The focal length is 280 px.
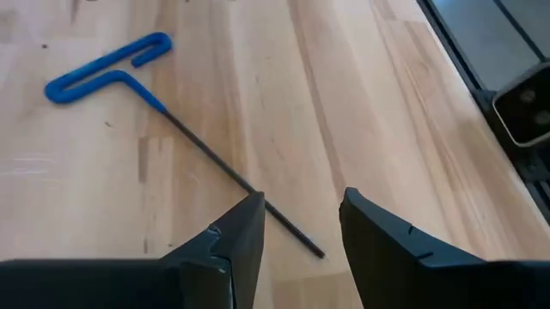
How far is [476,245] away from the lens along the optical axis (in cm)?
15.9

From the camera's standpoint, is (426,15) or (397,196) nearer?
(397,196)

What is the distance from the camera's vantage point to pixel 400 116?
19.6cm

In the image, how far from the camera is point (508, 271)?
3.8 cm

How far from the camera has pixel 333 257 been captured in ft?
0.457

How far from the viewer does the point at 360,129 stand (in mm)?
183

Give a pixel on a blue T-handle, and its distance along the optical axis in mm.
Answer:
(104, 63), 165 mm

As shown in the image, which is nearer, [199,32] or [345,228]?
[345,228]

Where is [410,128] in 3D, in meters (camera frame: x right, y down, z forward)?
(0.092, -0.020, 0.193)

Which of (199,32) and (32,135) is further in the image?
(199,32)

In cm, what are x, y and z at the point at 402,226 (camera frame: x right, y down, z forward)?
(3.4, 1.9, 7.6)

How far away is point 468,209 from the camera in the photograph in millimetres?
170

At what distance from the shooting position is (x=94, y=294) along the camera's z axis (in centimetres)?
3.6

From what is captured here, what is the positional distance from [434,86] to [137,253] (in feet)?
0.764

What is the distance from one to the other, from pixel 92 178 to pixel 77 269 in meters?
0.119

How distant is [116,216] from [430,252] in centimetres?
12.7

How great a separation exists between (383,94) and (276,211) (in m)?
0.123

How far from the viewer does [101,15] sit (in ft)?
0.608
